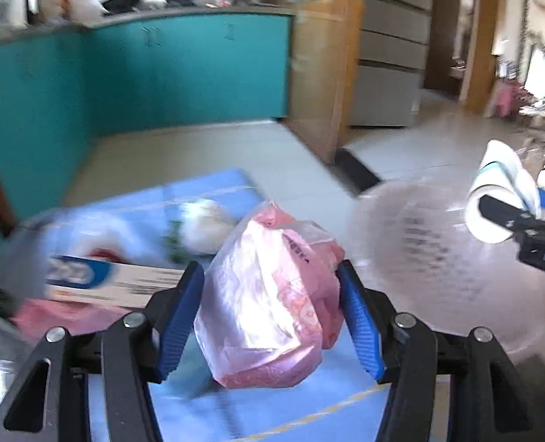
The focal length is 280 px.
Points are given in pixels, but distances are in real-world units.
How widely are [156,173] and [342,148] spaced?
3.376ft

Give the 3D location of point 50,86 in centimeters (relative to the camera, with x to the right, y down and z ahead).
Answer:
(-92.7, -53.6, 78.6)

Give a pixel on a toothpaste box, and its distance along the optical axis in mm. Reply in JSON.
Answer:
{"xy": [115, 281], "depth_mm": 198}

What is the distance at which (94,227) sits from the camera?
33.5 centimetres

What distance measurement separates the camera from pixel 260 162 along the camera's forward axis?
4.543ft

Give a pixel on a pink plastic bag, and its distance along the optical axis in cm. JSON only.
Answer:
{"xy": [274, 304], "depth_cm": 9.2}

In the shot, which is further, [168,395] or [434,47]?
[434,47]

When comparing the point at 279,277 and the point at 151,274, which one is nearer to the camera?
the point at 279,277

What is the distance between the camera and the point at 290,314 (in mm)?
89

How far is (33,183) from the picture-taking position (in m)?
0.711

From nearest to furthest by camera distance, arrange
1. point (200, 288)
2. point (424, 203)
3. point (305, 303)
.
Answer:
point (305, 303)
point (200, 288)
point (424, 203)

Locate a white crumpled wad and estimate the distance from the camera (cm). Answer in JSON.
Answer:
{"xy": [201, 227], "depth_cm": 29.5}

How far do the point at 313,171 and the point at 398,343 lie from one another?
130.9 cm

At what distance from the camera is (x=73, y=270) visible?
0.180 metres

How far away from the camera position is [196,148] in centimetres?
146.3

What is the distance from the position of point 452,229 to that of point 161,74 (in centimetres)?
161.4

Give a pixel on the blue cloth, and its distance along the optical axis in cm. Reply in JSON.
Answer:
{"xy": [279, 423], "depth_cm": 17.3}

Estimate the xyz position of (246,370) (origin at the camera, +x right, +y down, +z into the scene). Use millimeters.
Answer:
(-9, 56, 93)

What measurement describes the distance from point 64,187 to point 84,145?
362 mm

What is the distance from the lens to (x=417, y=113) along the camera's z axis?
2.427m

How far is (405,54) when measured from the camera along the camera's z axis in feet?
5.121
